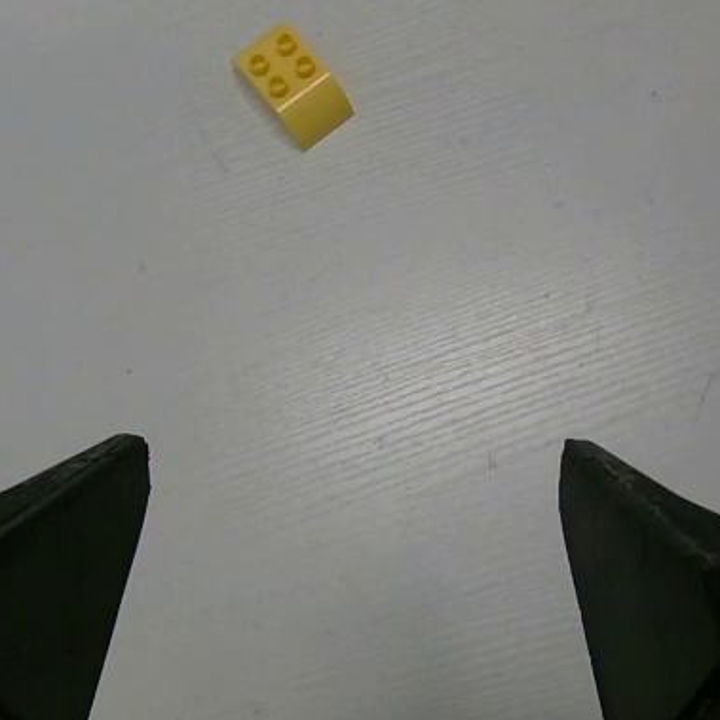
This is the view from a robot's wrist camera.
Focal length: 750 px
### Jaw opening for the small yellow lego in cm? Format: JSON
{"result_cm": 3.2}

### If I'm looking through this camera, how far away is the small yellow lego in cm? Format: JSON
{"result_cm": 35.1}

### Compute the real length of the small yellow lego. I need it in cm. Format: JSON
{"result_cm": 5.8}

